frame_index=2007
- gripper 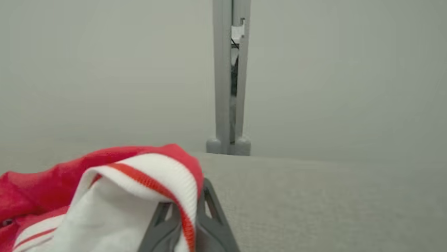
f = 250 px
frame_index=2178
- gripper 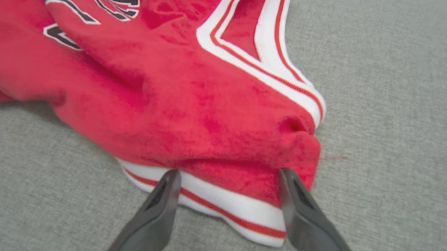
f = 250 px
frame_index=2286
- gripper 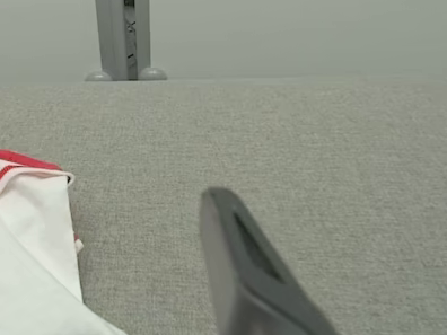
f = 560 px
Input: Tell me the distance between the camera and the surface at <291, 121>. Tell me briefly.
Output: 39.2 centimeters or so.
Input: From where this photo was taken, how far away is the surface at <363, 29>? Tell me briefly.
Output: Roughly 73.6 centimeters from the viewpoint.
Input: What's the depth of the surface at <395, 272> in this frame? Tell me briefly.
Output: It's 27.4 centimeters away.
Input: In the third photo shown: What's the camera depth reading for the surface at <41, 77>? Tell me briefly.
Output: About 73.3 centimeters from the camera.
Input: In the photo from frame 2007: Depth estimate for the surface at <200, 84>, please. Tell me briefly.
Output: Roughly 60.0 centimeters from the viewpoint.
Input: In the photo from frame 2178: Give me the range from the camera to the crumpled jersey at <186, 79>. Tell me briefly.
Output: It's about 11.5 centimeters away.
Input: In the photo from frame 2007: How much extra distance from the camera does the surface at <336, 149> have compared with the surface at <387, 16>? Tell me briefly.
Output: The gap is 13.1 centimeters.
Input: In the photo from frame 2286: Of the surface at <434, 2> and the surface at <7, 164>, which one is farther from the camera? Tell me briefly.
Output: The surface at <434, 2>, I'd say.
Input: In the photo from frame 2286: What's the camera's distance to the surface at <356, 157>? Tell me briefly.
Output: Roughly 35.4 centimeters from the viewpoint.
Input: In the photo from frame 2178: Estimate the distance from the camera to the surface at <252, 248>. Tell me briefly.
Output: It's 10.2 centimeters away.
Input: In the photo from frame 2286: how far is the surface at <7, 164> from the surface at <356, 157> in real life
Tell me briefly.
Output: About 20.4 centimeters, straight-line.
